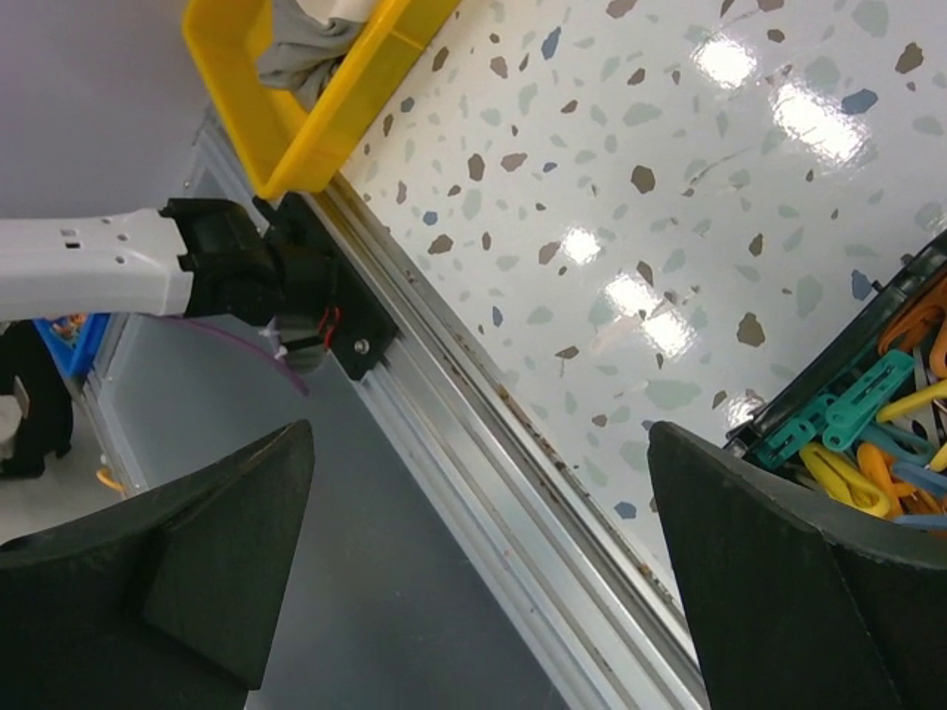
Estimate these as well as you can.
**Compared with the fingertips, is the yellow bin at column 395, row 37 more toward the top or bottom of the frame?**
The yellow bin at column 395, row 37 is nearer the top of the frame than the fingertips.

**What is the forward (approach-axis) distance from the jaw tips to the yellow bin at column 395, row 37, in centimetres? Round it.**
Roughly 39 cm.

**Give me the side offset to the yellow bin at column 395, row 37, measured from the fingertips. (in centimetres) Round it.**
7 cm left, roughly.

